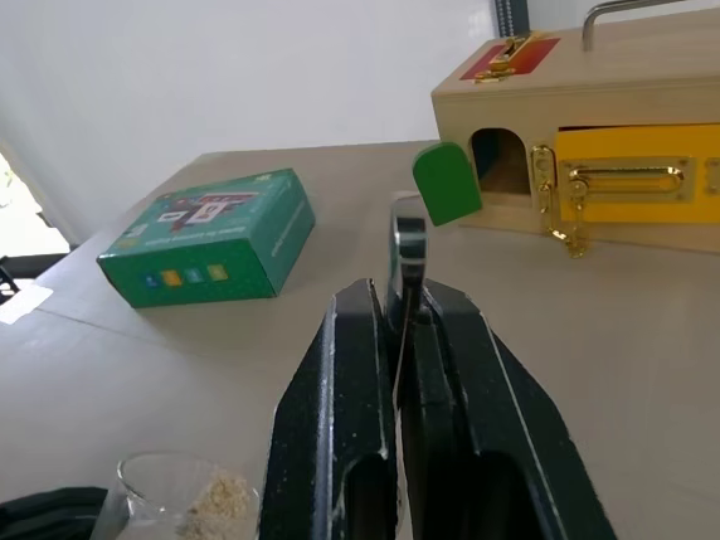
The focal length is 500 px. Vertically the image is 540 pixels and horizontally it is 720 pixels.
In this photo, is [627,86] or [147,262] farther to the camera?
[147,262]

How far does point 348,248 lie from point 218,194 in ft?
0.518

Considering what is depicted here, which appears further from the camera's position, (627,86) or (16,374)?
(16,374)

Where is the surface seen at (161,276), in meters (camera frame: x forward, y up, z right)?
(0.491, -0.007, -0.199)

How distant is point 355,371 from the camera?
65mm

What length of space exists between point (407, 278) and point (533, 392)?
2.2 cm

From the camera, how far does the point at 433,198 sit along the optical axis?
1.390ft

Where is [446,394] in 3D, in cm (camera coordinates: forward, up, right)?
(6.4, -1.6, 1.1)

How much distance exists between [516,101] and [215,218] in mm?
294

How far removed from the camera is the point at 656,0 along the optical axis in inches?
12.84

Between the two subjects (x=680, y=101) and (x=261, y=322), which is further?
(x=261, y=322)

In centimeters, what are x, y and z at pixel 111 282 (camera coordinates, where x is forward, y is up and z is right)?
(51.7, -1.4, -26.5)

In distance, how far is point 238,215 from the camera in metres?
0.474

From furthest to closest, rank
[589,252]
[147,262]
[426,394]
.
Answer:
[147,262], [589,252], [426,394]

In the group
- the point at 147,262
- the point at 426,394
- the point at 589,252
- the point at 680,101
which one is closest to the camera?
the point at 426,394

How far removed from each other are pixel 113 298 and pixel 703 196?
568 millimetres

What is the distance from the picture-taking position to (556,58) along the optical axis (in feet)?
1.228

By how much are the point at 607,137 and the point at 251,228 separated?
0.292 metres

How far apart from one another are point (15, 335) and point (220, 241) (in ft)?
1.062

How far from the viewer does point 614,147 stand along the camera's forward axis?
33.8 centimetres

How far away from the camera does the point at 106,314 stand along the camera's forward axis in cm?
54.2

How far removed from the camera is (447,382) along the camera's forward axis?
6.6cm

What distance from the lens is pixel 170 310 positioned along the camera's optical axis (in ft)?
1.667
